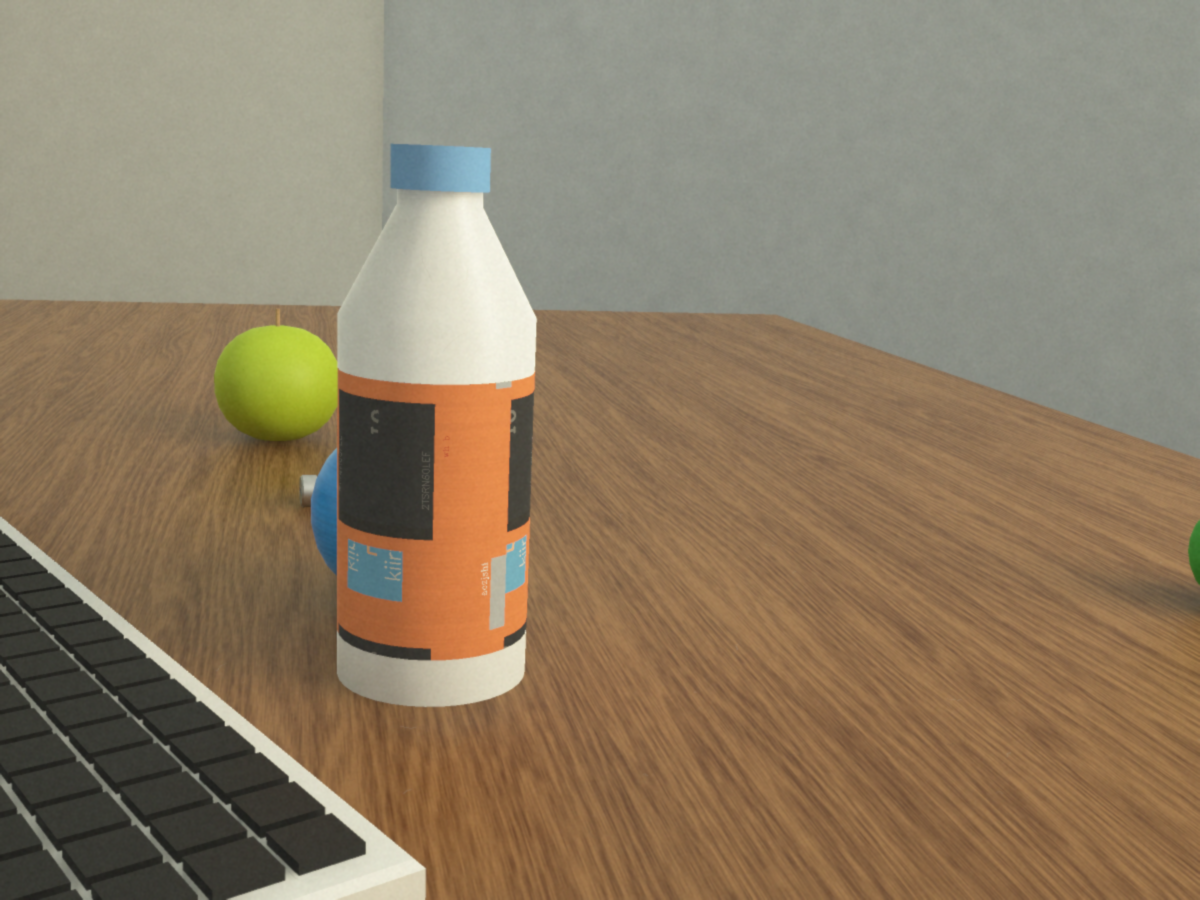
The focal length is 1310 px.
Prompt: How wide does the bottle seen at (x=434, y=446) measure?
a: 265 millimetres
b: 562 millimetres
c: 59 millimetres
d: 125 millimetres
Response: c

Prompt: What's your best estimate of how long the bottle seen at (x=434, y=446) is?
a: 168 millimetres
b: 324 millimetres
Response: a

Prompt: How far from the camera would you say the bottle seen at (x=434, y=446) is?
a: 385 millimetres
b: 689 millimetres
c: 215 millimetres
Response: a

